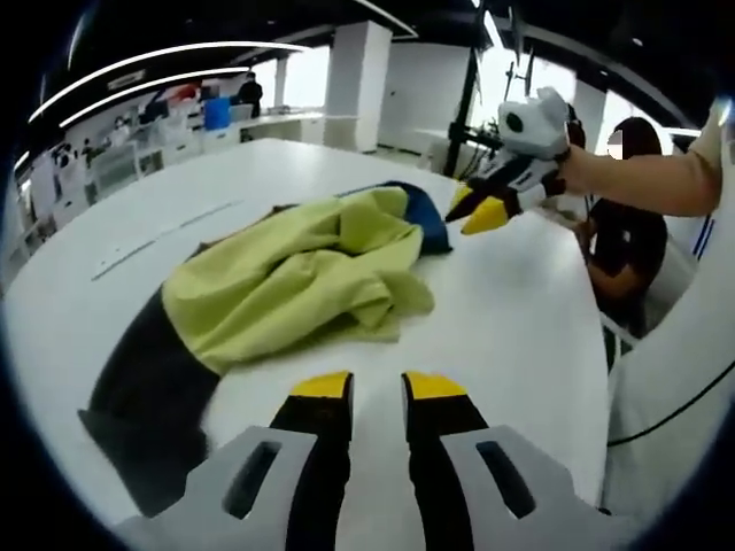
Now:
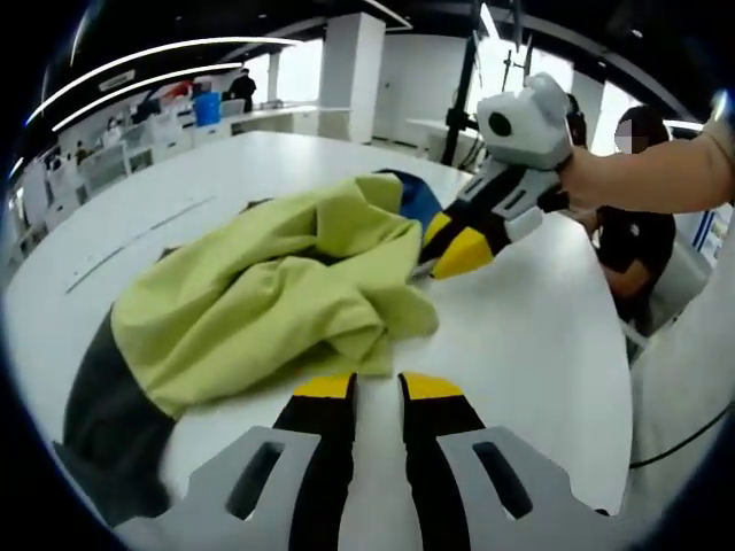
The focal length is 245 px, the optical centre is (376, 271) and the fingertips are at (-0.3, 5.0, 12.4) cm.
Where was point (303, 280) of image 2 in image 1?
[332, 267]
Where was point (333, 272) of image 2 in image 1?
[355, 262]
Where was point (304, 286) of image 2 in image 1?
[333, 271]
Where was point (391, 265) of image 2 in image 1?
[398, 258]
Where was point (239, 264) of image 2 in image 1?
[279, 255]
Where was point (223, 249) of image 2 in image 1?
[264, 243]
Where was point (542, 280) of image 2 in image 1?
[532, 278]
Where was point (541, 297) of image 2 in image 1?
[530, 292]
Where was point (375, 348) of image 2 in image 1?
[385, 320]
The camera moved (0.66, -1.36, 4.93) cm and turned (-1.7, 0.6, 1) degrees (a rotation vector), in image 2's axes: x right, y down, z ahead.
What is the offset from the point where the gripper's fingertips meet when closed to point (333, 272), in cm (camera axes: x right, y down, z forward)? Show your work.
Same point in image 1: (355, 262)
Lens distortion: small
Corrected for the turn = (355, 262) rotated by (1.7, -0.6, -1) degrees = (352, 255)
Parallax in x = 352 − 333 = 19 px
Pixels from centre = 352 − 376 = -24 px
Depth = (focal length × move right − pixels from centre × move ahead) / parallax = (245 × 0.66 − (-24) × 4.93) / 19 = (161.7 − (-118.32)) / 19 = 280.02 / 19 = 14.7 cm
Right of the camera = (x − centre x) × depth / focal length = (333 − 376) × 14.7 / 245 = -2.6 cm
Down from the camera = (y − centre y) × depth / focal length = (272 − 271) × 14.7 / 245 = 0.1 cm
From the fingertips = (right, down, depth) − fingertips = (-2.6, 0.1, 14.7) − (-0.3, 5.0, 12.4) = (-2.3, -4.9, 2.3) cm
Is that point where the fingertips would close? no
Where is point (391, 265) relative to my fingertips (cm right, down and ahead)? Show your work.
Same point in image 1: (398, 258)
Lens distortion: small
Corrected for the turn = (398, 258) rotated by (1.7, -0.6, -1) degrees = (395, 250)
Parallax in y = 250 − 265 = -15 px
Pixels from centre = 250 − 271 = -21 px
Depth = (focal length × move down − pixels from centre × move ahead) / parallax = (245 × (-1.36) − (-21) × 4.93) / (-15) = (-333.2 − (-103.53)) / (-15) = -229.67 / (-15) = 15.3 cm
Right of the camera = (x − centre x) × depth / focal length = (391 − 376) × 15.3 / 245 = 0.9 cm
Down from the camera = (y − centre y) × depth / focal length = (265 − 271) × 15.3 / 245 = -0.4 cm
From the fingertips = (right, down, depth) − fingertips = (0.9, -0.4, 15.3) − (-0.3, 5.0, 12.4) = (1.2, -5.4, 2.9) cm
Is that point where the fingertips would close? no
